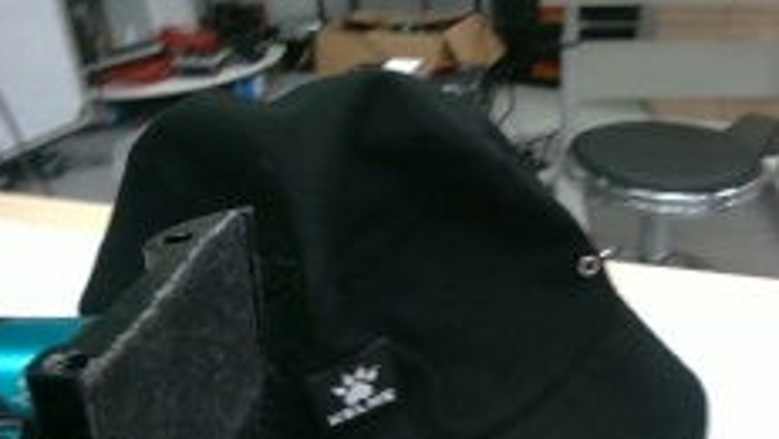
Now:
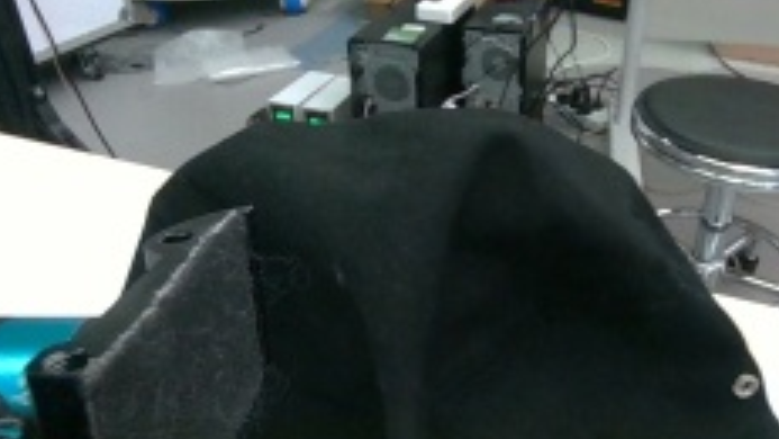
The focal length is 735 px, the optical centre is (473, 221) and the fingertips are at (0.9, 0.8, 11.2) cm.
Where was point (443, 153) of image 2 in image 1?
[339, 90]
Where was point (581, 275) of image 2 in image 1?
[448, 178]
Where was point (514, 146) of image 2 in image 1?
[390, 83]
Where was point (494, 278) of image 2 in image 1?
[385, 187]
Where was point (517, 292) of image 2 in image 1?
[405, 199]
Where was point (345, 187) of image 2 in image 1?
[266, 111]
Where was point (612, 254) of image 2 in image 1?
[467, 156]
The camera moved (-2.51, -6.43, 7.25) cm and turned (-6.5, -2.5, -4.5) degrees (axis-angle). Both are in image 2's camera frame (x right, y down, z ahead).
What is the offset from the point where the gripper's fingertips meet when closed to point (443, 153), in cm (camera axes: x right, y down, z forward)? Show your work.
Match in image 1: (339, 90)
Lens distortion: small
With the camera's turn undone = (339, 90) rotated by (6.5, 2.5, 4.5) degrees = (383, -6)
Shift in y = -6 - 153 = -159 px
Pixels from centre = -6 - 221 = -227 px
Depth = (focal length * move down - pixels from centre * move ahead) / shift = (735 * (-6.43) - (-227) * 7.25) / (-159) = (-4726.05 - (-1645.75)) / (-159) = -3080.3 / (-159) = 19.4 cm
Right of the camera = (x - centre x) * depth / focal length = (443 - 473) * 19.4 / 735 = -0.8 cm
Down from the camera = (y - centre y) * depth / focal length = (153 - 221) * 19.4 / 735 = -1.8 cm
Offset = (right, down, depth) - fingertips = (-0.8, -1.8, 19.4) - (0.9, 0.8, 11.2) = (-1.7, -2.6, 8.2) cm
Between the fingers? no
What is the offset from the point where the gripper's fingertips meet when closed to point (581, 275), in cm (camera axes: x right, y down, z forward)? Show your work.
Match in image 1: (448, 178)
Lens distortion: small
With the camera's turn undone = (448, 178) rotated by (6.5, 2.5, 4.5) degrees = (487, 93)
Shift in y = 93 - 275 = -182 px
Pixels from centre = 93 - 221 = -128 px
Depth = (focal length * move down - pixels from centre * move ahead) / shift = (735 * (-6.43) - (-128) * 7.25) / (-182) = (-4726.05 - (-928)) / (-182) = -3798.05 / (-182) = 20.9 cm
Right of the camera = (x - centre x) * depth / focal length = (581 - 473) * 20.9 / 735 = 3.1 cm
Down from the camera = (y - centre y) * depth / focal length = (275 - 221) * 20.9 / 735 = 1.5 cm
Offset = (right, down, depth) - fingertips = (3.1, 1.5, 20.9) - (0.9, 0.8, 11.2) = (2.2, 0.7, 9.7) cm
Between the fingers? no
